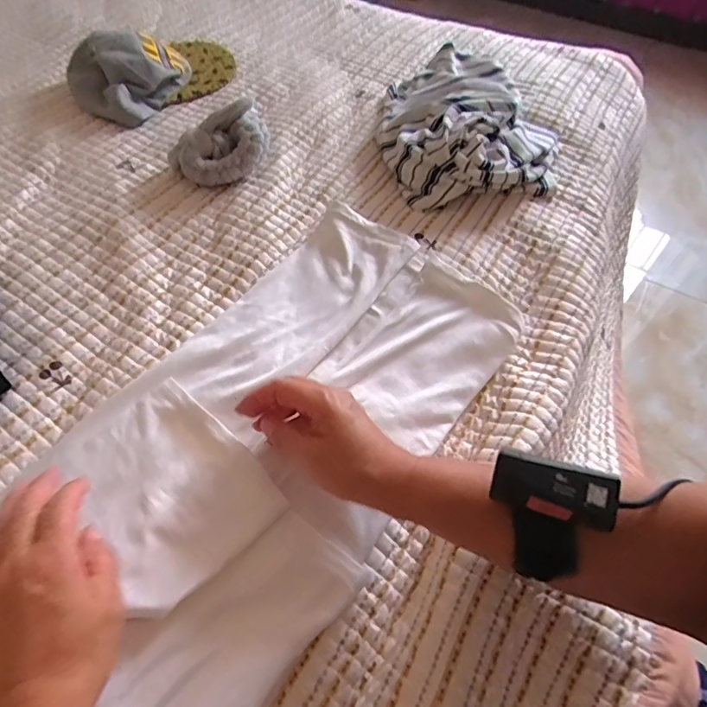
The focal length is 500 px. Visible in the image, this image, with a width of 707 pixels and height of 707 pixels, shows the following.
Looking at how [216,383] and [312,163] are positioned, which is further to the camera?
[312,163]

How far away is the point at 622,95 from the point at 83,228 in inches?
33.01

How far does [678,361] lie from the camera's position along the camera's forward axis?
43.44 inches

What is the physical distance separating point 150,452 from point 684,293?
131.5 centimetres

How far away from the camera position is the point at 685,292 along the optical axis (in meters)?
1.239

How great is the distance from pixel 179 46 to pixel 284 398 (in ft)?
2.554

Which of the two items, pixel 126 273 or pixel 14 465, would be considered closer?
pixel 14 465

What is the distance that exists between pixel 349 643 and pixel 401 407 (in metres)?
0.189

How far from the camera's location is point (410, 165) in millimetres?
609

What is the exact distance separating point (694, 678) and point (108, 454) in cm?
47.6

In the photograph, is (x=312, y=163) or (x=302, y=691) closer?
(x=302, y=691)

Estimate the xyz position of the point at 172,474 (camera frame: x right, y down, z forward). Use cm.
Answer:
(-14.2, 9.4, 38.7)

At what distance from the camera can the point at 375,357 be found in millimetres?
471

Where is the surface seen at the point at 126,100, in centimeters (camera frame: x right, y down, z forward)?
(-32.2, -35.9, 70.3)

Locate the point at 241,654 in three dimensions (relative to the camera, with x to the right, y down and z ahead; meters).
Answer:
(-0.072, 0.194, 0.320)

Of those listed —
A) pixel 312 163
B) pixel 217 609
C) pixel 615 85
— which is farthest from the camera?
pixel 615 85

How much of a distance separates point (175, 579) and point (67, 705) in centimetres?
9.6

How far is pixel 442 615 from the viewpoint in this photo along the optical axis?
0.365m

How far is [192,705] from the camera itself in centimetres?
30.2

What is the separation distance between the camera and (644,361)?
108.9cm

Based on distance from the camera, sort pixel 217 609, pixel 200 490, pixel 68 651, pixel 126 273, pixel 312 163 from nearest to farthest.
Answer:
pixel 68 651 < pixel 217 609 < pixel 200 490 < pixel 126 273 < pixel 312 163

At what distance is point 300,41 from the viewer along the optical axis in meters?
0.876

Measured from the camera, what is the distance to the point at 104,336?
49.9cm
